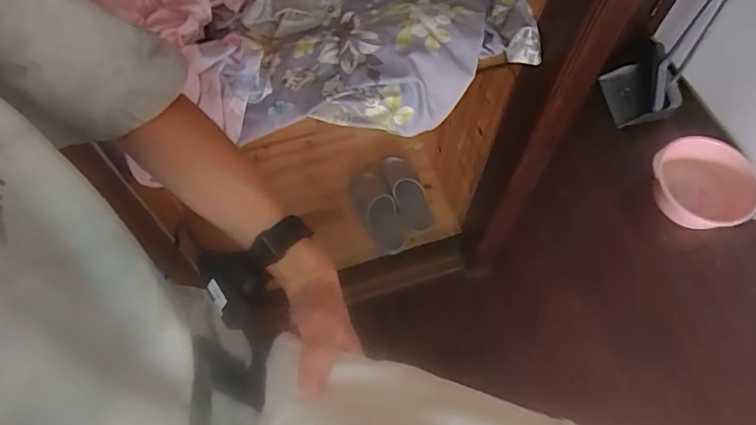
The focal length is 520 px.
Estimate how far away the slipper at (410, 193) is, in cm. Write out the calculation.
Opposite edges: (393, 156), (422, 231)
Real size across the line of sight ≈ 24.7 cm
Size in pixels = √((422 - 393)² + (231 - 156)²) = 80 px
Depth = focal length × real size / size in pixels = 520 × 24.7 / 80 = 160.6 cm
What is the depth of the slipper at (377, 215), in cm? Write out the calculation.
Opposite edges: (357, 173), (397, 251)
Real size across the line of sight ≈ 26.9 cm
Size in pixels = √((397 - 357)² + (251 - 173)²) = 88 px
Depth = focal length × real size / size in pixels = 520 × 26.9 / 88 = 159.0 cm
